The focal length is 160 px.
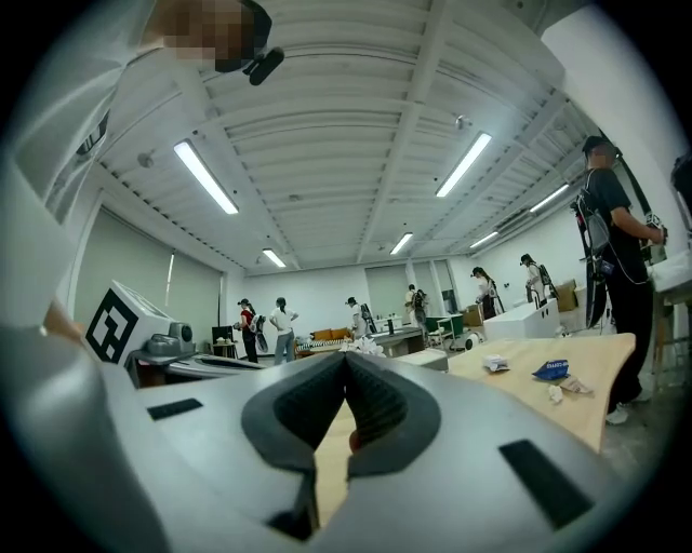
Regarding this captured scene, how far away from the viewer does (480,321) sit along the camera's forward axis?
152.18 inches

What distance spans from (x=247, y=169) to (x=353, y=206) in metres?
1.763

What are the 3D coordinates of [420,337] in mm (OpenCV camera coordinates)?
(925, 769, 1821)

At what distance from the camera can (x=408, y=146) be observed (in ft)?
5.405

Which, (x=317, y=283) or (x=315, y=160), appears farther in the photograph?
(x=317, y=283)

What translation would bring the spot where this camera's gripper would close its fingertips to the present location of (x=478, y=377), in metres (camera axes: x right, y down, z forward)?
(0.480, 0.310, 0.316)

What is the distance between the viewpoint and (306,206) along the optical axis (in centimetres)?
259.2

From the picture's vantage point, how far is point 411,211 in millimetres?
3071

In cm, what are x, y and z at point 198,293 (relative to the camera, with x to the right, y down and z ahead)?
(-338.9, 43.3, 305.2)

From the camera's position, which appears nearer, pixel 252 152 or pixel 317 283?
pixel 252 152

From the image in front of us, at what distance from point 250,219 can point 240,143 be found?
4.970ft

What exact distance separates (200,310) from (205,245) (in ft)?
4.992

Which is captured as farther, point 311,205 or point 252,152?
point 311,205

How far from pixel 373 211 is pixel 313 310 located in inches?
125.22

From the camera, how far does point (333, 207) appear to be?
2.727m

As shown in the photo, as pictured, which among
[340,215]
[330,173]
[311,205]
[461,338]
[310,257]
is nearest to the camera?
[330,173]

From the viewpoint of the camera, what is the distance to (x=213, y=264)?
3.401 metres

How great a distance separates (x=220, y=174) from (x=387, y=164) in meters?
2.174

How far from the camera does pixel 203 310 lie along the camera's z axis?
10.383 ft

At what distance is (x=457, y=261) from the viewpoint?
184.88 inches

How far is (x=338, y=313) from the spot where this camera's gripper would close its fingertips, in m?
4.656

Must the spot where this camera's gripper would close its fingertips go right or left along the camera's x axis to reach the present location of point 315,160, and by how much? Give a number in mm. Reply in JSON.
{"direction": "left", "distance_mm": 348}

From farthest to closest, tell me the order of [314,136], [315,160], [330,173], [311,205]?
1. [311,205]
2. [330,173]
3. [315,160]
4. [314,136]

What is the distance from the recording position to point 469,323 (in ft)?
13.795

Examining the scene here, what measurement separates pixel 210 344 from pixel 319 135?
4740 millimetres

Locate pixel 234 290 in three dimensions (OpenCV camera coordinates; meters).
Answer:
(-3.199, 0.447, 4.226)

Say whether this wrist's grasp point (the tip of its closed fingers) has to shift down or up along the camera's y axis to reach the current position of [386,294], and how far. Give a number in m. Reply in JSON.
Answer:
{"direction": "down", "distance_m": 0.536}
